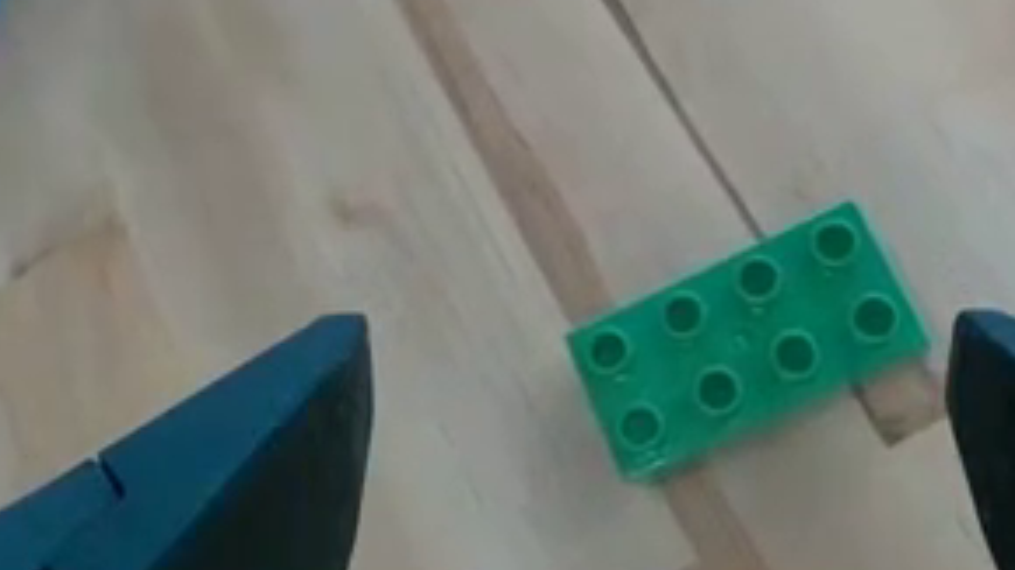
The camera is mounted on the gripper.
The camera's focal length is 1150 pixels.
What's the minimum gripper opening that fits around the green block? roughly 3.1 cm
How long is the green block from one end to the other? roughly 6.2 cm
